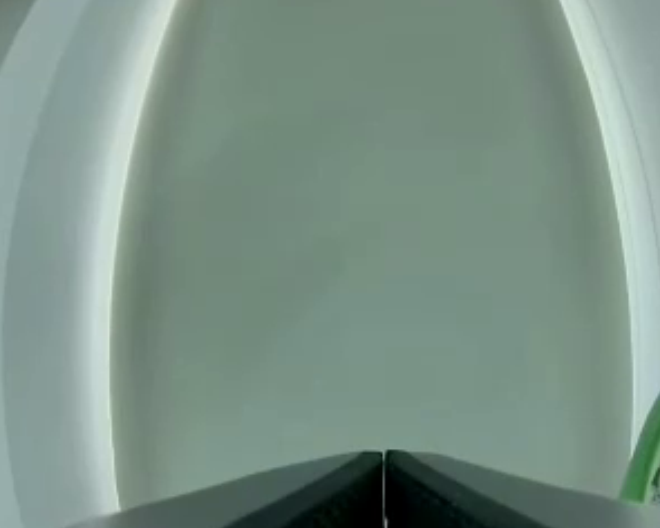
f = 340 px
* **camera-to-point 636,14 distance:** 0.326 meters
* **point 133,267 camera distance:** 0.538 meters
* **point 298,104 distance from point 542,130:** 0.389 meters
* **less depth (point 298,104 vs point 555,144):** point 555,144
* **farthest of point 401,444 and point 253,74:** point 253,74
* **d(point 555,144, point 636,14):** 0.257 meters
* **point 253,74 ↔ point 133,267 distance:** 0.383 meters
